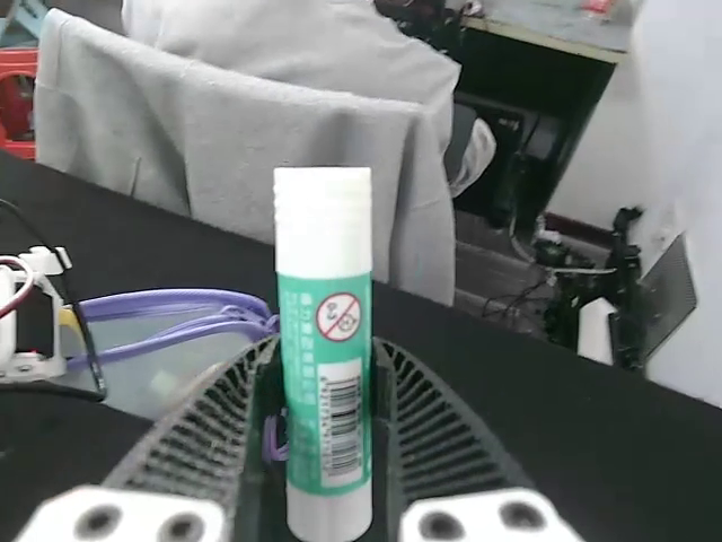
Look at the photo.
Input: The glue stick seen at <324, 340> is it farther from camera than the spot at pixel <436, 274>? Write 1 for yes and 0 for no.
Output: 0
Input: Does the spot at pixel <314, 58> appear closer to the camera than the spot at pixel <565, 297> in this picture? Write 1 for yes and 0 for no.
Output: 1
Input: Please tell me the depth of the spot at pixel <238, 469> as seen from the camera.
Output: It's 8.9 cm away.
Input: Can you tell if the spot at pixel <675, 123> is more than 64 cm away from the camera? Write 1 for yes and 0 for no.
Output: 1
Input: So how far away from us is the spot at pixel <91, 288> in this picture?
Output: Maybe 53.9 cm.
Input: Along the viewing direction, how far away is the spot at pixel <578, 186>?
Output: Estimated at 176.3 cm.
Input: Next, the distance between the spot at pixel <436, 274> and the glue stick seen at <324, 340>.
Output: It's about 57.6 cm.
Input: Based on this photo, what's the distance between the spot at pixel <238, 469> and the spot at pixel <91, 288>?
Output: Straight line: 52.6 cm.
